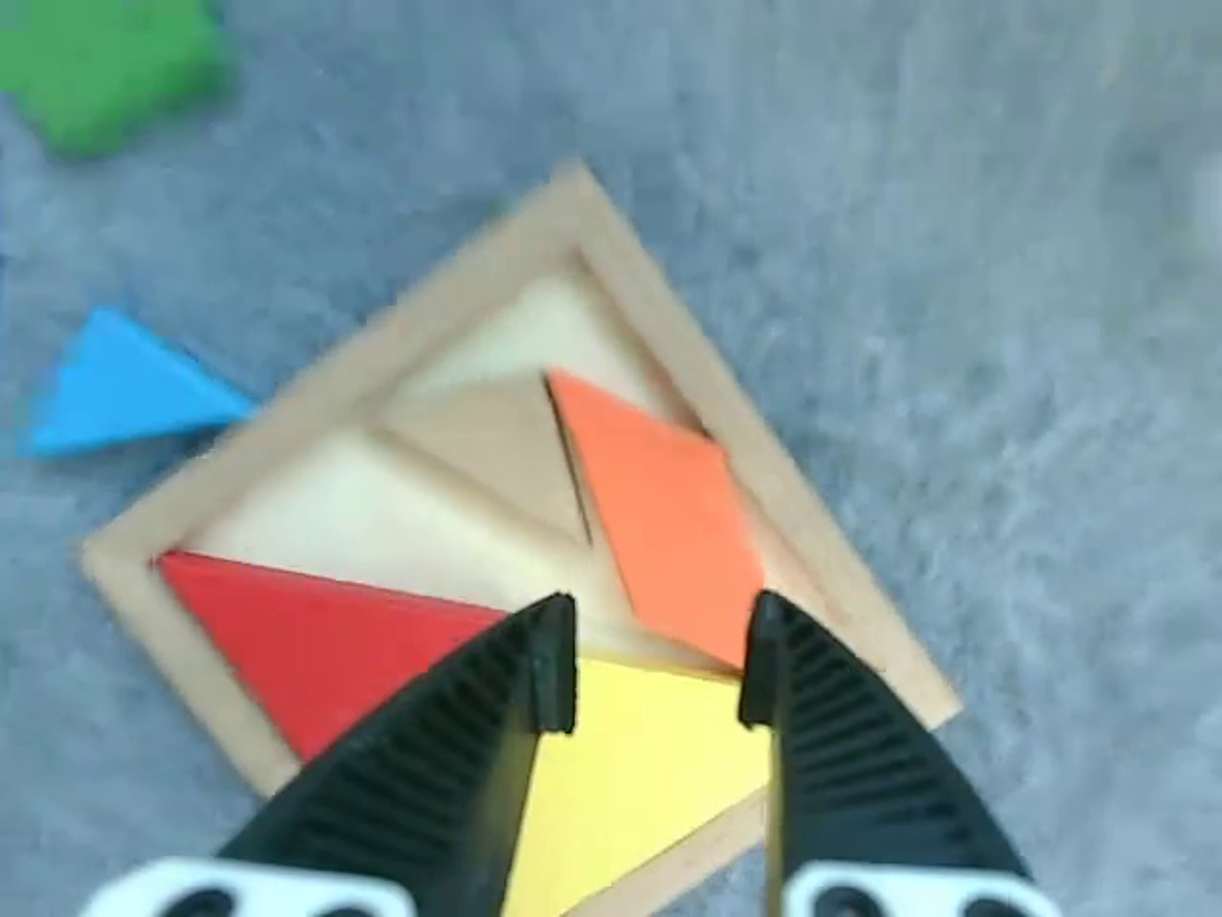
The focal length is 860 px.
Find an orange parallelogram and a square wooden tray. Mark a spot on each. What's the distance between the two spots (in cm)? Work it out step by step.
Orange parallelogram: pixel (669, 505), depth ≈ 15.8 cm
Square wooden tray: pixel (608, 241), depth ≈ 15.5 cm
Difference across the image ≈ 4.9 cm
Depth difference = 15.8 - 15.5 = 0.3 cm
Distance = √(difference across the image² + depth difference²) = √(4.9² + 0.3²) = 4.9 cm
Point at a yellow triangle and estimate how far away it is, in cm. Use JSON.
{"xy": [631, 755], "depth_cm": 16.2}
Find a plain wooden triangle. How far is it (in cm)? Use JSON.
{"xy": [501, 446], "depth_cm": 16.3}
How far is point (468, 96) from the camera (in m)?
0.162
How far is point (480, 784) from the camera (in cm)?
9.0
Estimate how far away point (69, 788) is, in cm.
17.6
